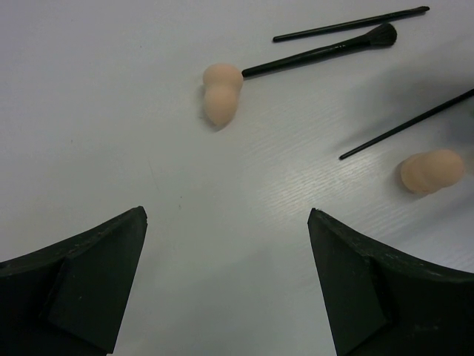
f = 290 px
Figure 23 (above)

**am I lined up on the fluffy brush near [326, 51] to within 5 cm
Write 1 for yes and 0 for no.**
0

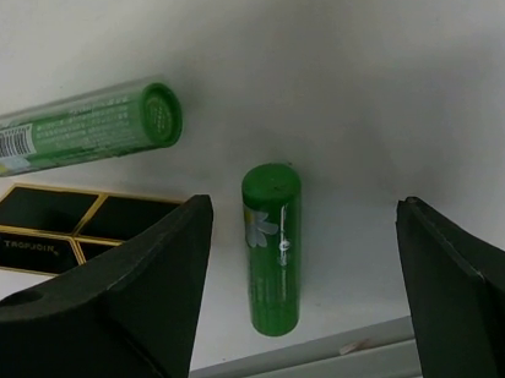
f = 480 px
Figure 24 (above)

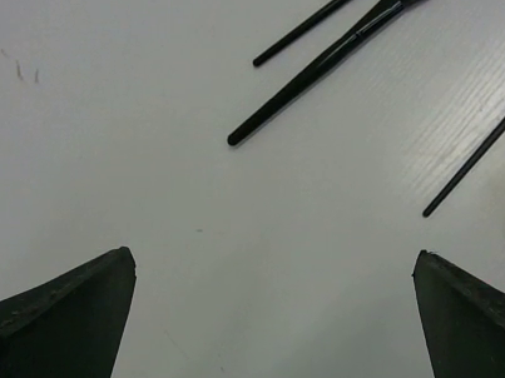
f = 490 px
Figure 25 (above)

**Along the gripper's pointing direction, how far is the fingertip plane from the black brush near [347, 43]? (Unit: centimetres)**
Approx. 19.5 cm.

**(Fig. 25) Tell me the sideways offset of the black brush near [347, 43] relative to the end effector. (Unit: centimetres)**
4.2 cm to the right, approximately.

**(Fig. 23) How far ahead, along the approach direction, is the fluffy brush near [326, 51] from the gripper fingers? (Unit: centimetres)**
Something like 21.5 cm.

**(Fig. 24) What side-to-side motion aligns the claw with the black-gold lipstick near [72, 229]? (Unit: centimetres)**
Estimate: 7.7 cm to the left.

